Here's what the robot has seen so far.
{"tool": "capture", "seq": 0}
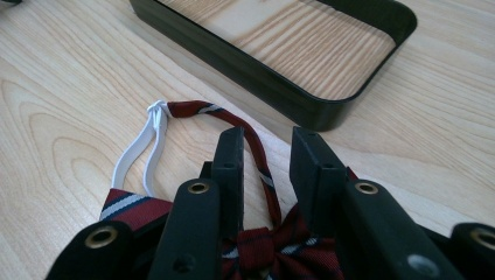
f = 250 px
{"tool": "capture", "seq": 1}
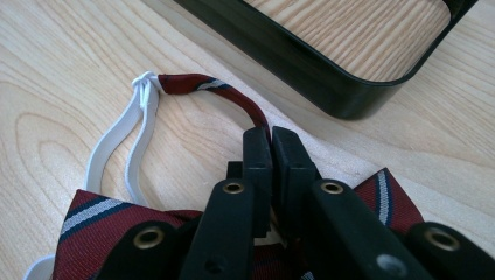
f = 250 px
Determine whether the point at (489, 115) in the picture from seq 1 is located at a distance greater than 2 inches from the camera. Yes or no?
Yes.

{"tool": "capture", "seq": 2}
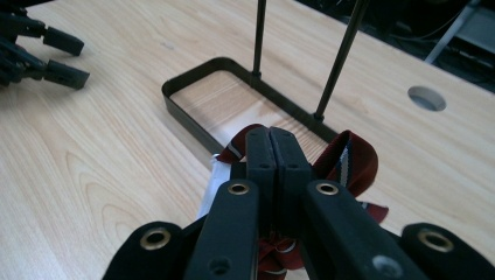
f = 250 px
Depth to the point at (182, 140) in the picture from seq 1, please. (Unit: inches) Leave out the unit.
4.6

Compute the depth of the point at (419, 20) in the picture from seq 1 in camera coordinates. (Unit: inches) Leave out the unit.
5.2

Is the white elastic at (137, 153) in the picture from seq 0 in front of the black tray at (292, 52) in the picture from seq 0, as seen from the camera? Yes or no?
Yes.

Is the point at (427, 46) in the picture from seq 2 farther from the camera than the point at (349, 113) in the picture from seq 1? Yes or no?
Yes.

